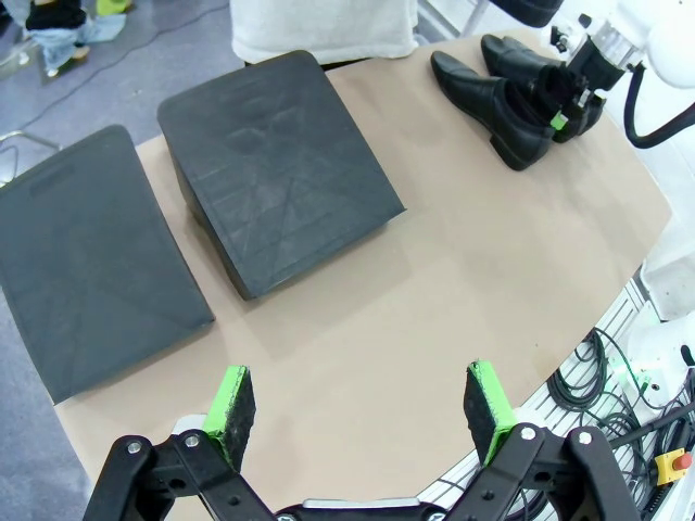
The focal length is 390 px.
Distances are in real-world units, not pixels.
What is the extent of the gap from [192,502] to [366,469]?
0.690ft

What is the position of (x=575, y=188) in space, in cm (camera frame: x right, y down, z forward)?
(42.5, -14.3, 63.8)

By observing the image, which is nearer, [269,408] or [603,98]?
[269,408]

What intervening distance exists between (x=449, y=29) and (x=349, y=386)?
2.21m

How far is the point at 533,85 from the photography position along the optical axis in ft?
1.97

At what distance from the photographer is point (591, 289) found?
22.50 inches

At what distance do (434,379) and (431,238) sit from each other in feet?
0.64

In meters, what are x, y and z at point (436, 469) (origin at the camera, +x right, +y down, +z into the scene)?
(0.111, 0.256, 0.437)

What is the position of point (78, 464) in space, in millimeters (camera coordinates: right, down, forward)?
(-926, 688, 998)

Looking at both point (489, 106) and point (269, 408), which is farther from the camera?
point (489, 106)

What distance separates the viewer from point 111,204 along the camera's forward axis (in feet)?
1.19

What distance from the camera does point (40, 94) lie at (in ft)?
4.36

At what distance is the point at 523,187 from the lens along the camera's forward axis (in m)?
0.61

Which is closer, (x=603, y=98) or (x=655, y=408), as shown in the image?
(x=603, y=98)

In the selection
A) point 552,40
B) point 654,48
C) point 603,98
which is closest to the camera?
point 654,48

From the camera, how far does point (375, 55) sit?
0.63 m

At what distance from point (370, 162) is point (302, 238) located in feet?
0.42

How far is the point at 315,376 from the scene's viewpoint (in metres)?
0.45

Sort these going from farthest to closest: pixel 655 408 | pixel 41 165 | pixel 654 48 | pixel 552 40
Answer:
pixel 655 408, pixel 552 40, pixel 654 48, pixel 41 165

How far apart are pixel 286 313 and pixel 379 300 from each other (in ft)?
0.39

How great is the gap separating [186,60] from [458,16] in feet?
4.94

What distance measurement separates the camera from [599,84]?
0.48 meters

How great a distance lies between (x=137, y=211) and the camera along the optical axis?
0.37 meters
